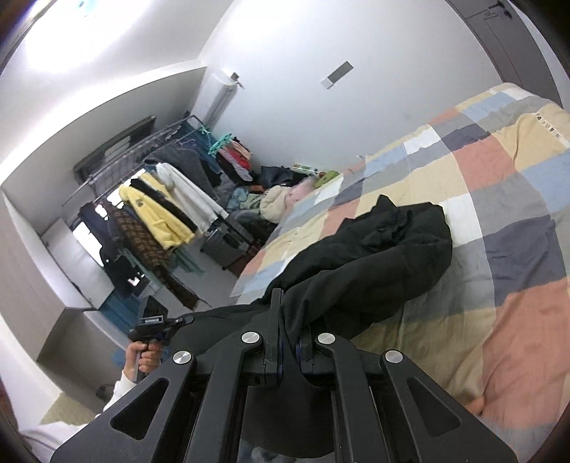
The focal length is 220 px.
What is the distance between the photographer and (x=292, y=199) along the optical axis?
226.1 cm

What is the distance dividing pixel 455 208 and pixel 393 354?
525 mm

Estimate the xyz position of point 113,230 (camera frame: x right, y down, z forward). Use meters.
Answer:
(-1.241, -0.061, 1.231)

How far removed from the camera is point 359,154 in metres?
2.04

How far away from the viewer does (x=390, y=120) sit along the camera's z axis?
5.369 ft

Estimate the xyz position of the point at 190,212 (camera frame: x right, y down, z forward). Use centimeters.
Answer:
(-84.2, -23.8, 181.9)

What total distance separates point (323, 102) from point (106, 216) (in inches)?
84.39

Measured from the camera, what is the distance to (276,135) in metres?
2.28

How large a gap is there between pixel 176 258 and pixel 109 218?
0.81 m

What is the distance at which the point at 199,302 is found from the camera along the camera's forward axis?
1.57 meters

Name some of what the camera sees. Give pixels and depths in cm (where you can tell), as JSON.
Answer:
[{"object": "clothes rack", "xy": [153, 199], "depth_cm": 142.0}, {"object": "bed", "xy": [499, 185]}]

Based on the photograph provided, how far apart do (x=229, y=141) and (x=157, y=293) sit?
1.82m

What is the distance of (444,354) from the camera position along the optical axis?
0.24 m

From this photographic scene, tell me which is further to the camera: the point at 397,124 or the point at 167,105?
the point at 167,105

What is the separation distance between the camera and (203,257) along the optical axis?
2691 millimetres

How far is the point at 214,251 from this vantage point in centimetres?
255.7

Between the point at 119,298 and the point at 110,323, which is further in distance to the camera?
the point at 119,298

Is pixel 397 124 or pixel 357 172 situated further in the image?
pixel 397 124
